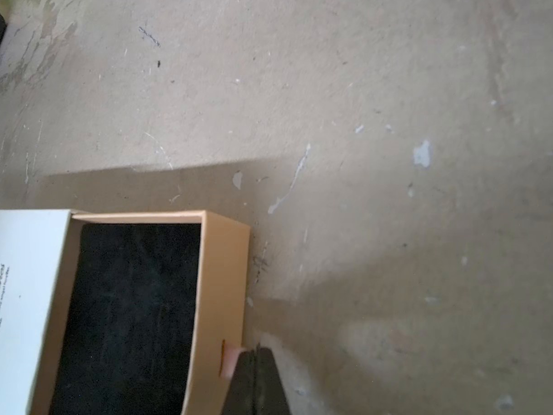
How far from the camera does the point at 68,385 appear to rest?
0.120 m

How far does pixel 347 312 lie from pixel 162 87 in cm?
14.5

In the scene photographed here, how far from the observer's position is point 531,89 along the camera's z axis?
0.096 m

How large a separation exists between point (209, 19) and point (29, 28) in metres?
0.238

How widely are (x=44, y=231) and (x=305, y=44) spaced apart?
139mm

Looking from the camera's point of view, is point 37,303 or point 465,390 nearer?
point 465,390

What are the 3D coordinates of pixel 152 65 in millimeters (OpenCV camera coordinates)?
(-75, -80, 175)

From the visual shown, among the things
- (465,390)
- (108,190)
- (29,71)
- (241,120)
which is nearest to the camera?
(465,390)

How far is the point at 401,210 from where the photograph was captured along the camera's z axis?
0.341 feet

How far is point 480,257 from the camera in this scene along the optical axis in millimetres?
93

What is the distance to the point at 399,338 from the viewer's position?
0.098 m

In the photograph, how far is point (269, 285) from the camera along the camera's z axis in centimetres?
11.7

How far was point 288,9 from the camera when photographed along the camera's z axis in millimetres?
140

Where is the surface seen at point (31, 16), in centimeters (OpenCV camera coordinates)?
(-24.2, -17.5, 27.5)

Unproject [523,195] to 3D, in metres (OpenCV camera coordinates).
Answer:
(0.069, -0.003, 0.092)

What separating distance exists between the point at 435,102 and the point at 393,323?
68mm

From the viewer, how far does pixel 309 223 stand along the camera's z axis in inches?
4.56

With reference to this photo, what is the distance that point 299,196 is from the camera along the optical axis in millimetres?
120

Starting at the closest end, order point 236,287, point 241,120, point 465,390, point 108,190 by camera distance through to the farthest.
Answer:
1. point 465,390
2. point 236,287
3. point 241,120
4. point 108,190

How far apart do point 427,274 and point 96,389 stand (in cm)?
12.6

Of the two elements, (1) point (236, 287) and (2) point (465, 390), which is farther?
(1) point (236, 287)

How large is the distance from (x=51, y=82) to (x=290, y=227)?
239mm

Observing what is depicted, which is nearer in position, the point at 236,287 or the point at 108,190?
the point at 236,287
